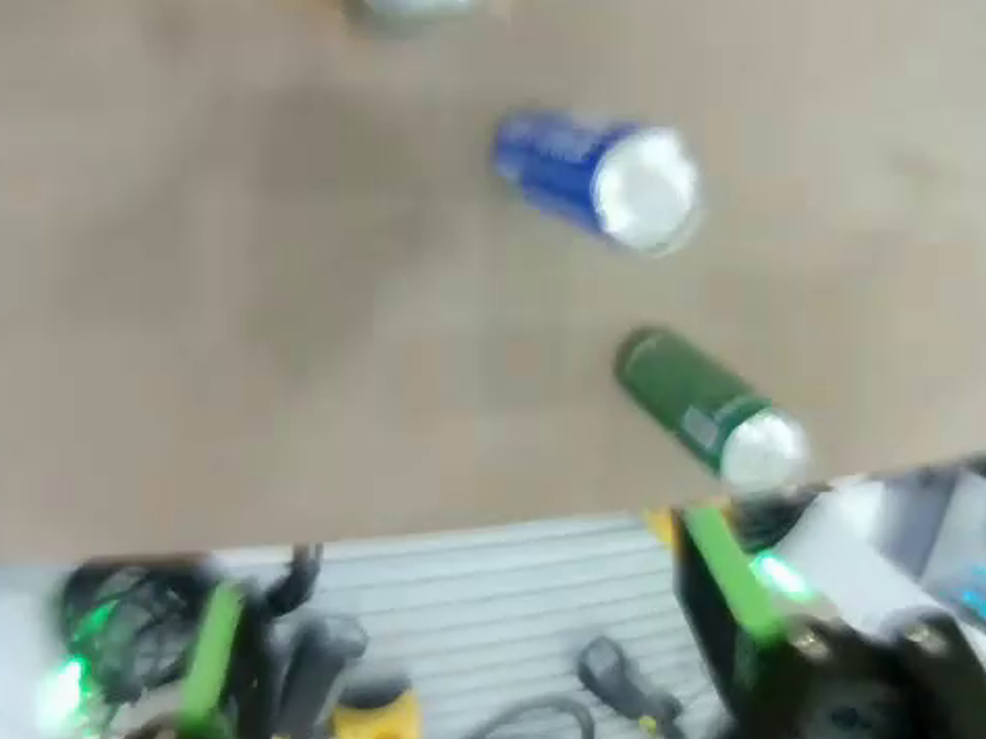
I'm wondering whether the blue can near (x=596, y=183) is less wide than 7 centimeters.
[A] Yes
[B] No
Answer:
A
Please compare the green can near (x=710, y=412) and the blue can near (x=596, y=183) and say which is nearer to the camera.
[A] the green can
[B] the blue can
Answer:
B
